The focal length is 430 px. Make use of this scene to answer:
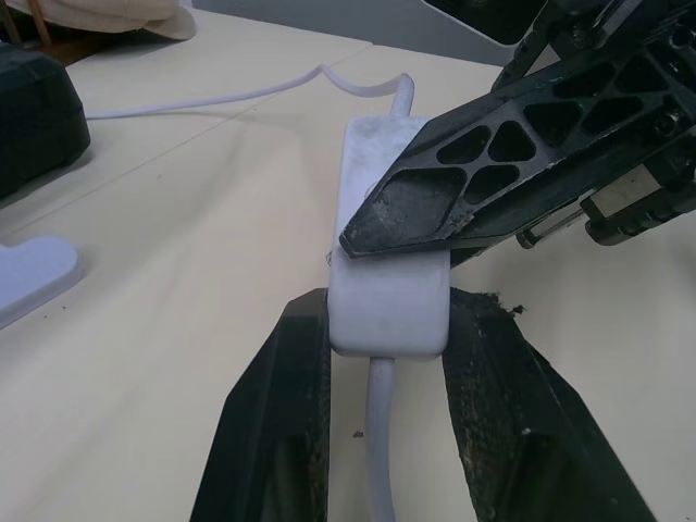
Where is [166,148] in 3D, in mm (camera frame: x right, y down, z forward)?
(-146, -92, 342)

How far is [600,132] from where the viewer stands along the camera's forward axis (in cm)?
8.2

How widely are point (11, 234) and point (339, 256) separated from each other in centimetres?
26.5

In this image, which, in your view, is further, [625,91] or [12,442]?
[12,442]

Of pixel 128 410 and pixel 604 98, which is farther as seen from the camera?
pixel 128 410

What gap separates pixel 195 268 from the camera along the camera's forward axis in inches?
9.45

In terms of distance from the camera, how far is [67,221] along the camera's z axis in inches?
10.54

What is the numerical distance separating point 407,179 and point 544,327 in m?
0.174

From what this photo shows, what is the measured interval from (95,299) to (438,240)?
0.676 feet

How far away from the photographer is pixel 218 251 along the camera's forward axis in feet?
0.824

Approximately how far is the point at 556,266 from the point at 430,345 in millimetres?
210

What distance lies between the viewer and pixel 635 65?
86mm

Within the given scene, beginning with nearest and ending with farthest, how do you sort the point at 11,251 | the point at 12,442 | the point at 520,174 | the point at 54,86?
the point at 520,174
the point at 12,442
the point at 11,251
the point at 54,86

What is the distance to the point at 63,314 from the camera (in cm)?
21.1

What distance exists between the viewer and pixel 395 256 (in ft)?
0.272

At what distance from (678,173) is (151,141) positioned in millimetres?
353

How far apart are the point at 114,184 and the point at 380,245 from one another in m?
0.287

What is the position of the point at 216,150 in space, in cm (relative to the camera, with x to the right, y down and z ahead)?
(-10.5, -9.0, 34.1)

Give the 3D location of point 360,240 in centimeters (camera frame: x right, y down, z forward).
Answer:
(0.2, -0.4, 7.9)

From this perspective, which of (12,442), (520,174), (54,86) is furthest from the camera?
(54,86)

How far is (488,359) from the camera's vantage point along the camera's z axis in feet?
0.218

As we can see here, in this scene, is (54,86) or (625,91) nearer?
(625,91)

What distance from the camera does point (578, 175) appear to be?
84mm
